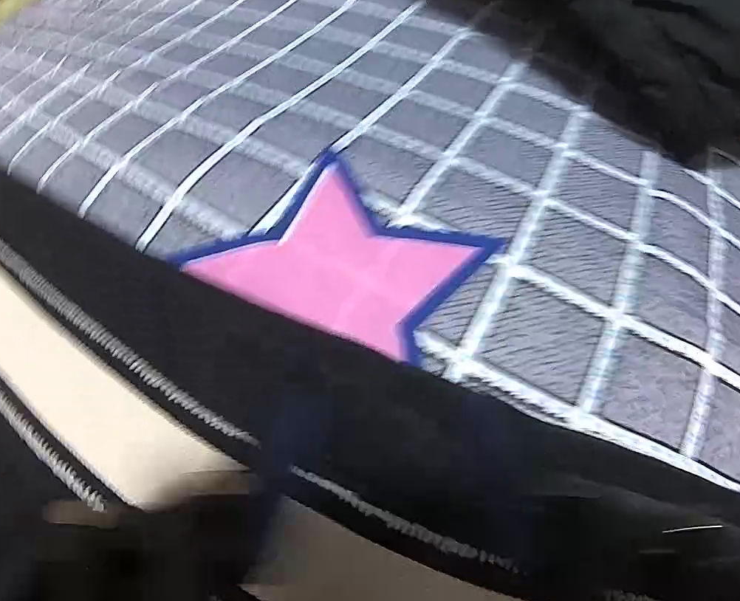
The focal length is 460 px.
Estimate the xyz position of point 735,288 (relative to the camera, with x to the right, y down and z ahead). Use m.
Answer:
(0.154, -0.004, 0.147)

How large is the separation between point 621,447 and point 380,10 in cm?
28.4

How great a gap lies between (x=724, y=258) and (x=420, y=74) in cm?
17.7

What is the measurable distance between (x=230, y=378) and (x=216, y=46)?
23.1cm

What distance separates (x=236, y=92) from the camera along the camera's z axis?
0.692 ft

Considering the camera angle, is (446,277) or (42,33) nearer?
(446,277)

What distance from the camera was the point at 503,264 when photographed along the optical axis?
0.497 ft

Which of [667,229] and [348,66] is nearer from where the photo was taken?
[667,229]

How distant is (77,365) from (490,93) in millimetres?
214

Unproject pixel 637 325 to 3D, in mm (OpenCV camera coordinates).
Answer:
(92, 10, 138)

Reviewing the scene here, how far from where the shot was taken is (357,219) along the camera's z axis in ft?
0.532

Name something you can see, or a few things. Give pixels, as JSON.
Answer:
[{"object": "pants", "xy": [47, 342]}]

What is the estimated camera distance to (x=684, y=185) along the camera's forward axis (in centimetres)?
17.7

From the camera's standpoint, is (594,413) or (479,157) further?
(479,157)

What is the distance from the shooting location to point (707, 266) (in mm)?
152

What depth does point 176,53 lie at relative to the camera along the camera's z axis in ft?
0.793

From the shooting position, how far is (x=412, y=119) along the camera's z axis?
0.195 meters

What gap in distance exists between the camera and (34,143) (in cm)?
19.7
